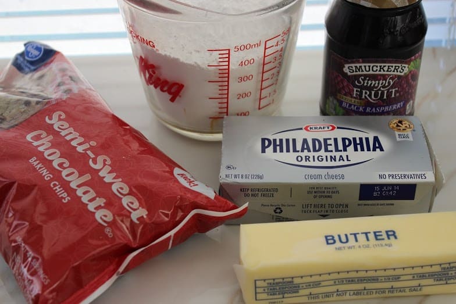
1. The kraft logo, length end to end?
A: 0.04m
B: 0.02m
B
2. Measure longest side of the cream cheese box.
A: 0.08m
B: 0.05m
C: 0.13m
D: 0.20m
C
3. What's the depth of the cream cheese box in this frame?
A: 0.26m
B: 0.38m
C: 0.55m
C
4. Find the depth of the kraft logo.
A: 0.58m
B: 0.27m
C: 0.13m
A
